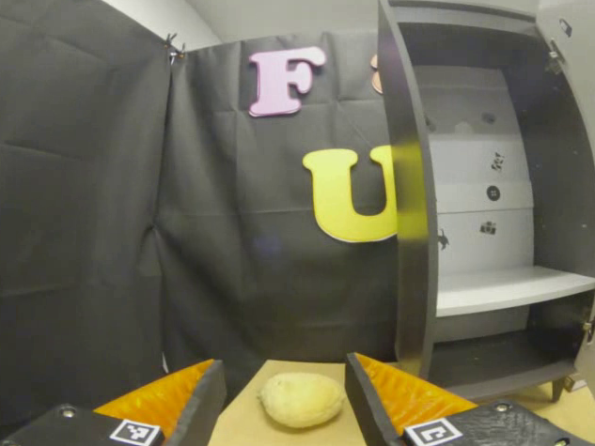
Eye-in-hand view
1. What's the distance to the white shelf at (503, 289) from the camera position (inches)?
18.7 in, roughly.
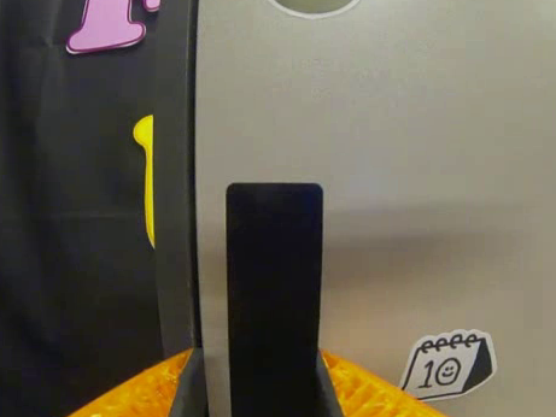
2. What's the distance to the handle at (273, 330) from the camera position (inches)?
5.8 in, roughly.
